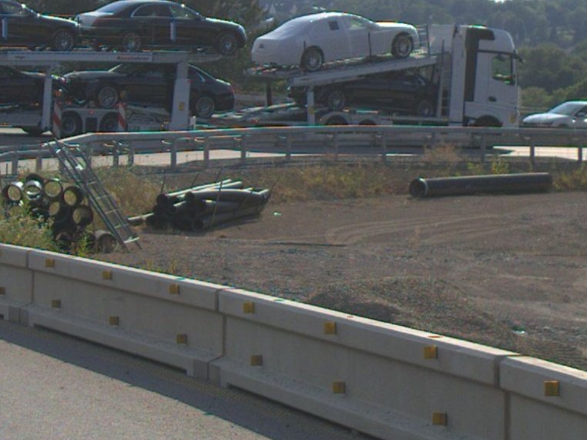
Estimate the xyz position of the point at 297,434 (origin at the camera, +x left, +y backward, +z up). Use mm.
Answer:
(-18, -12280, -983)

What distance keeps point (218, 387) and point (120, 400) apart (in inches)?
35.9

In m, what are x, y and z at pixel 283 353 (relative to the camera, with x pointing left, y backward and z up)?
(0.06, -13.63, -0.68)

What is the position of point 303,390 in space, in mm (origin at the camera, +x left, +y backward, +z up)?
(-48, -12955, -829)

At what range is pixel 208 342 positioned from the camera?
48.7ft

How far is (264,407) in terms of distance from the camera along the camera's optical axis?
521 inches

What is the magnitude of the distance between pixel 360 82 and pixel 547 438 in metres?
69.4

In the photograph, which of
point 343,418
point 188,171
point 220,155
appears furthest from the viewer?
point 220,155

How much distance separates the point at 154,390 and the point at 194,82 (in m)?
62.7

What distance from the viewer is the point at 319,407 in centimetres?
1263

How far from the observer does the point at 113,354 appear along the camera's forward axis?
52.4ft

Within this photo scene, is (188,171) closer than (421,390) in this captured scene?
No

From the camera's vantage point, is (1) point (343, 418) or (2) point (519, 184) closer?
(1) point (343, 418)

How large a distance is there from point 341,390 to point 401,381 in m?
0.88

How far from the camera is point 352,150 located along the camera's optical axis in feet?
215

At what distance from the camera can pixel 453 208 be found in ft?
202

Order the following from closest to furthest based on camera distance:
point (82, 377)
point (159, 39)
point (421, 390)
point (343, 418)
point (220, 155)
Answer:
point (421, 390) → point (343, 418) → point (82, 377) → point (220, 155) → point (159, 39)

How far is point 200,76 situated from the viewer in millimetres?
76169

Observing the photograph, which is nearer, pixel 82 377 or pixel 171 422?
pixel 171 422

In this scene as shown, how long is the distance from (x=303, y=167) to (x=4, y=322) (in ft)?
153

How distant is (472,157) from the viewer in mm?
72242

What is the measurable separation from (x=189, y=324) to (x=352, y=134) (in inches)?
2130

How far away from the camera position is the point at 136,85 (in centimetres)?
7536
